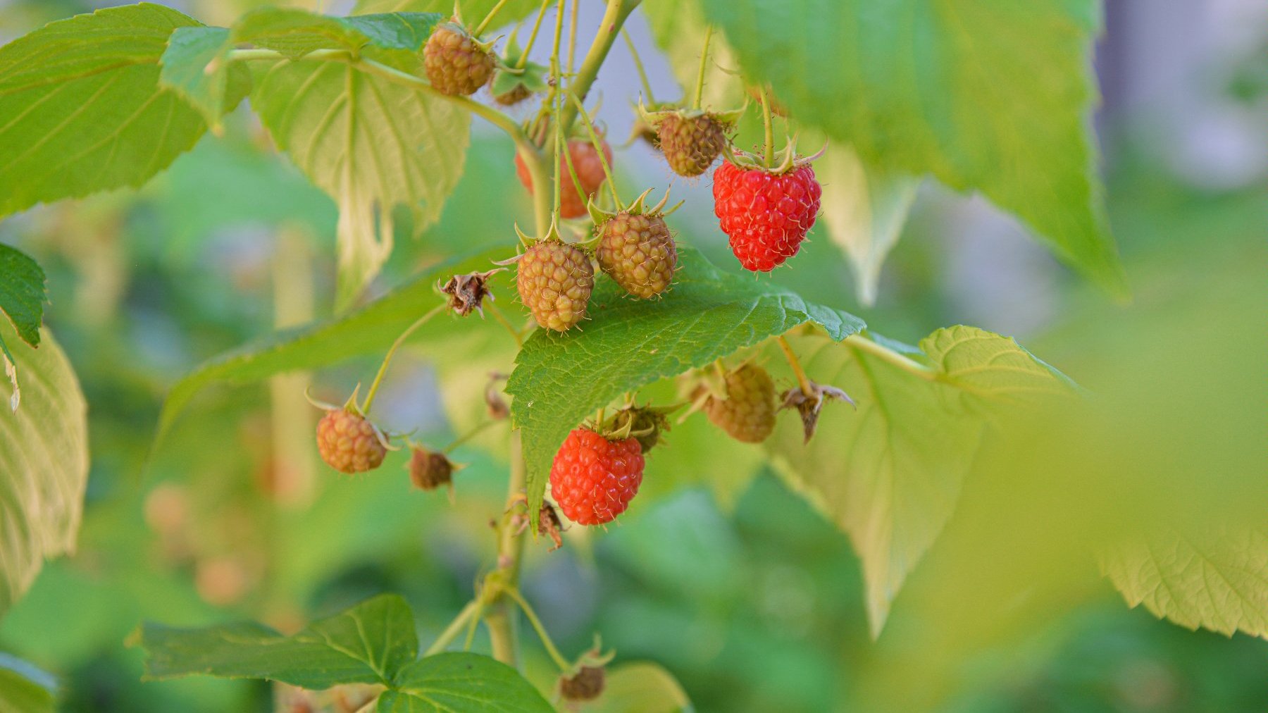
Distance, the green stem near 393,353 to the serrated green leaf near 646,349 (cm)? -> Roughly 7 cm.
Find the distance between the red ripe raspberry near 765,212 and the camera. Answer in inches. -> Roughly 12 in.
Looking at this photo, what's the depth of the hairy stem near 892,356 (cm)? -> Roughly 34 cm.
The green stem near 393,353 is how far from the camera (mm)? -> Roughly 341 mm.
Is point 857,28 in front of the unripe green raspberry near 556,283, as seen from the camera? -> Yes.
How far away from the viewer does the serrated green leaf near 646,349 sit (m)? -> Roughly 0.29 m.
